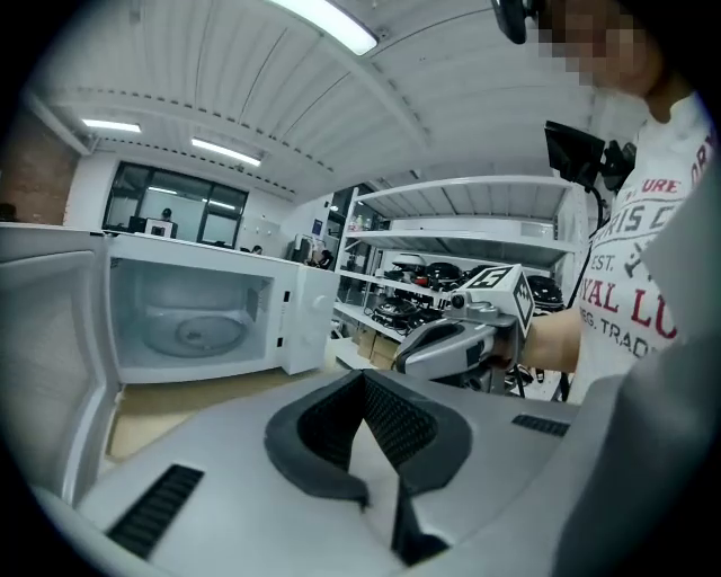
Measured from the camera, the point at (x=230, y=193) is 358.8 centimeters away.
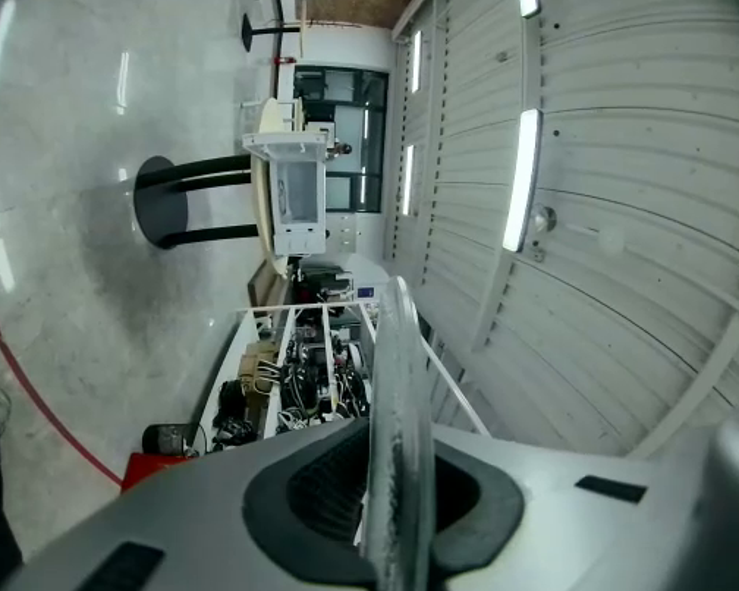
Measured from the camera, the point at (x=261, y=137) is 56.0 centimeters away.
